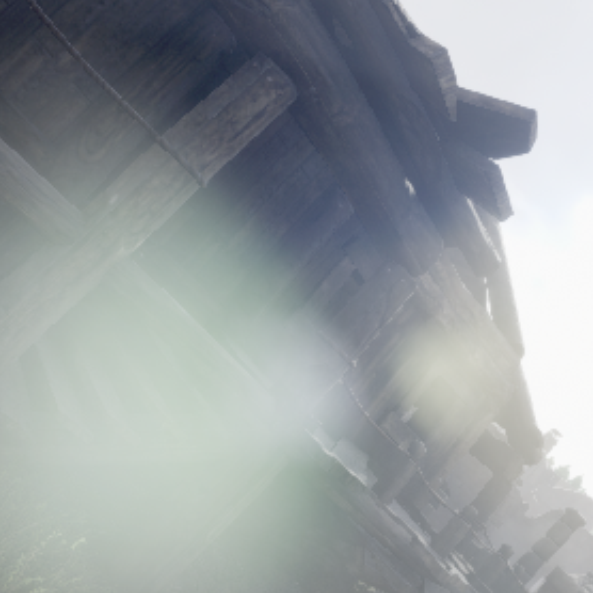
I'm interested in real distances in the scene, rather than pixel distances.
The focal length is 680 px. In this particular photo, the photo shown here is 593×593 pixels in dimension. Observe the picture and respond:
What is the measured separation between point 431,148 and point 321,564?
7.11m

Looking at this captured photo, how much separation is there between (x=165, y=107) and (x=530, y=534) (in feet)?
141

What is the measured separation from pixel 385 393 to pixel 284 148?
3.86m

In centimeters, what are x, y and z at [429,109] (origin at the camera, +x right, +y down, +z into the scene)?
(115, -152, 583)

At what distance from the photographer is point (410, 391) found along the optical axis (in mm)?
10051

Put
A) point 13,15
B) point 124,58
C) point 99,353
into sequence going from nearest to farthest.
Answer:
point 13,15 → point 124,58 → point 99,353

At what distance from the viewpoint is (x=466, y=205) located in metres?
6.44

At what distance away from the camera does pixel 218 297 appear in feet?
26.9

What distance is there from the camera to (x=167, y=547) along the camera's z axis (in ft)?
20.0

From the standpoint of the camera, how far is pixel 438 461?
10.9 metres

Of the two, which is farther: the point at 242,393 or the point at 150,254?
the point at 150,254

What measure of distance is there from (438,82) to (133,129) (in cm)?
339

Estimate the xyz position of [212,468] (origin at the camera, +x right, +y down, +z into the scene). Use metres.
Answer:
(-0.74, 1.58, 6.18)

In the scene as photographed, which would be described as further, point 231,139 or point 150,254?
point 150,254

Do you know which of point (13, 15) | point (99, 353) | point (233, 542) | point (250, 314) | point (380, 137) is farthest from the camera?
point (233, 542)

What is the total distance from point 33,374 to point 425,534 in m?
5.66

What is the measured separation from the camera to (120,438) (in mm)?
5699

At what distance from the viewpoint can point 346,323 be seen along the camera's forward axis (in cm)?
650

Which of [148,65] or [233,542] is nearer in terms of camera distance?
[148,65]

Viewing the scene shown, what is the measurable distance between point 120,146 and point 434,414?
20.4 ft

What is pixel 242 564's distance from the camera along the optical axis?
28.9ft

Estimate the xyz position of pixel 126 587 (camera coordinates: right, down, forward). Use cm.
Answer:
(-149, 262, 605)

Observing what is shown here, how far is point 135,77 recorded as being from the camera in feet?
23.4
